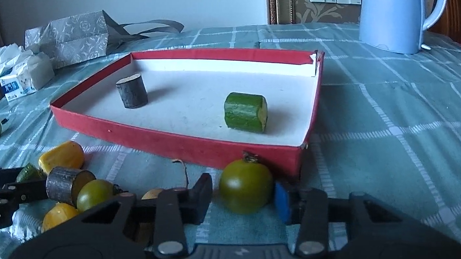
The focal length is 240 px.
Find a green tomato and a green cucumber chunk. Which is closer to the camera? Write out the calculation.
Green tomato: at (246, 181), depth: about 13.8 cm
Green cucumber chunk: at (245, 110), depth: about 20.6 cm
Comparison: 13.8 < 20.6
Closer: green tomato
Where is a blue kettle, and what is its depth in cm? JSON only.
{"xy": [394, 23], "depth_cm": 38.8}
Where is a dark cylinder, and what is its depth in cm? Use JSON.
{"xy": [132, 89], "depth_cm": 27.1}
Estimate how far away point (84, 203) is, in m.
0.132
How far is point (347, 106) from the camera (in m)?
0.254
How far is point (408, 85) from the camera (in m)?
0.281
